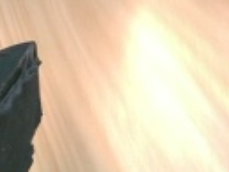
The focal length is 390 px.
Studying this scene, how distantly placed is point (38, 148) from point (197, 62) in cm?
8.5

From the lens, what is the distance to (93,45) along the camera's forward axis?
186mm

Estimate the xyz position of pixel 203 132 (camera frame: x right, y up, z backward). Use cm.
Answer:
(3.8, -2.0, -17.0)

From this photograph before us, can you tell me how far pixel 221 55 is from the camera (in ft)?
0.63

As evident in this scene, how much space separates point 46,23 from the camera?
0.620ft

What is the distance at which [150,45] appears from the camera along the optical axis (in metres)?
0.19

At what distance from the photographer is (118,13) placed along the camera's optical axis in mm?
198

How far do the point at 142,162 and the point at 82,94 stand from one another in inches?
1.52

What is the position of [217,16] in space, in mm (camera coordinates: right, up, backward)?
(56, 38, -206)

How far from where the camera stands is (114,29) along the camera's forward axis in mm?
193

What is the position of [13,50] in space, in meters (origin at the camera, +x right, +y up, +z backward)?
(-0.024, 0.008, -0.090)

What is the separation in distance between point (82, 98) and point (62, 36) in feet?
0.11

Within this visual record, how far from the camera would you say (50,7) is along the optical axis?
0.19 metres

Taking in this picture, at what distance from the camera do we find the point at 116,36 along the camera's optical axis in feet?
0.62

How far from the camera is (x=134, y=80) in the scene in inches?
7.04
